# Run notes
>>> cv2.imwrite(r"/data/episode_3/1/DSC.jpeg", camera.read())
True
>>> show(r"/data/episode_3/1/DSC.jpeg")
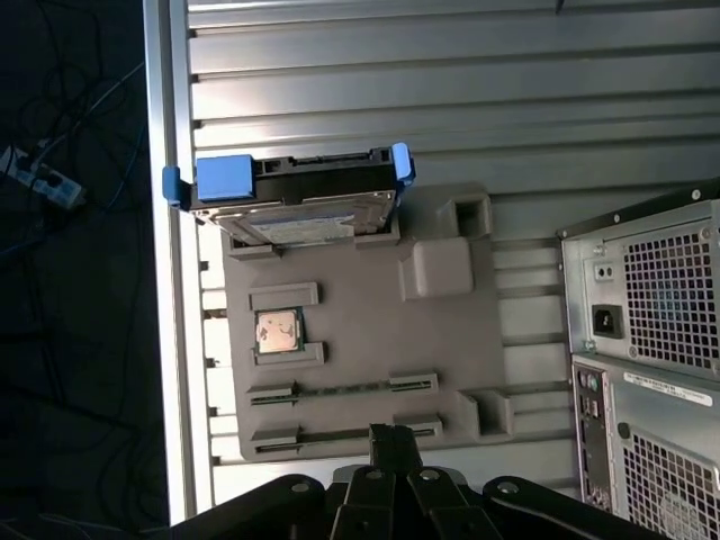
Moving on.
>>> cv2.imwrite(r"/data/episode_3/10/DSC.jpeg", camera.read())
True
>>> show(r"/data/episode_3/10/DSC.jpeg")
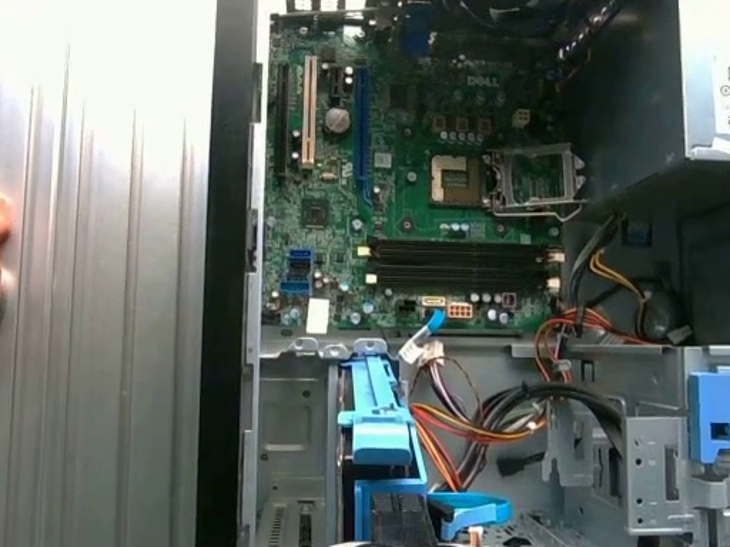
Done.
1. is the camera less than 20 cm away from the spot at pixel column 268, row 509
No
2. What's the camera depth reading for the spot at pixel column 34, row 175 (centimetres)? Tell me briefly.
Estimated at 44.1 cm.
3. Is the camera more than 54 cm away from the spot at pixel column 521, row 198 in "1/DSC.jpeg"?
No
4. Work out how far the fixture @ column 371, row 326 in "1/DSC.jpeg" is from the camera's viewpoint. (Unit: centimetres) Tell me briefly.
35.9 cm.
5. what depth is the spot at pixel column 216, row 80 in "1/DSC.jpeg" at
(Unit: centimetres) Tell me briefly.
Looks like 37.4 cm.
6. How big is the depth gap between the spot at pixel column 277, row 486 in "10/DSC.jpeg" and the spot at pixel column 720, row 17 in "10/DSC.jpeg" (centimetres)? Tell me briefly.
By about 9.1 cm.
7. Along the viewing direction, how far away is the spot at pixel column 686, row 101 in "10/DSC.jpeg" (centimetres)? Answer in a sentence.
It's roughly 32.4 cm from the lens.
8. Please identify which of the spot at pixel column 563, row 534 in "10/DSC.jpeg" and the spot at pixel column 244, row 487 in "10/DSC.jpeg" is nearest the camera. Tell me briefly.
The spot at pixel column 244, row 487 in "10/DSC.jpeg", it seems.
